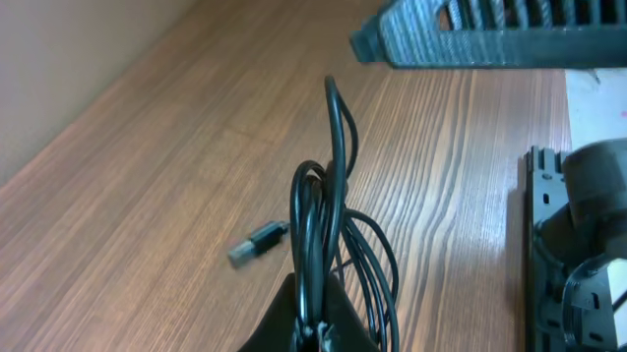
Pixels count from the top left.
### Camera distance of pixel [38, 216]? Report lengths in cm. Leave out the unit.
45.5

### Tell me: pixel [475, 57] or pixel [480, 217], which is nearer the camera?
pixel [475, 57]

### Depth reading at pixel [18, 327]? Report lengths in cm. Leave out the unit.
36.9

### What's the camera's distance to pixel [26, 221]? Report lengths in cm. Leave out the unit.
45.3

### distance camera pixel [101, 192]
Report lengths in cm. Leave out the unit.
47.2

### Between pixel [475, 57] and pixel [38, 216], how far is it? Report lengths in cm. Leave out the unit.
58.2

